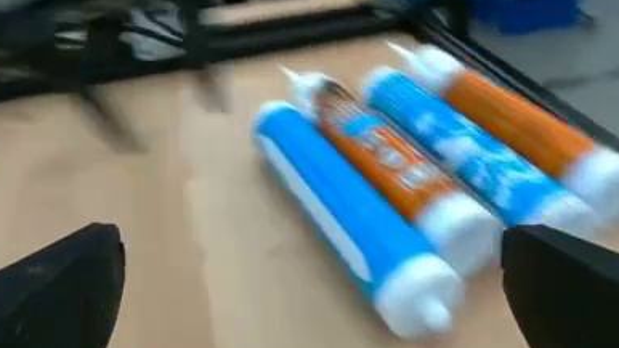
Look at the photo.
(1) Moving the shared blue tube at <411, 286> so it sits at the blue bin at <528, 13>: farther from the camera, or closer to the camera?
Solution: farther
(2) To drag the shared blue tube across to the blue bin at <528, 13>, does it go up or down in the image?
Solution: up
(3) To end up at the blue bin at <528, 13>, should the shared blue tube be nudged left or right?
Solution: right
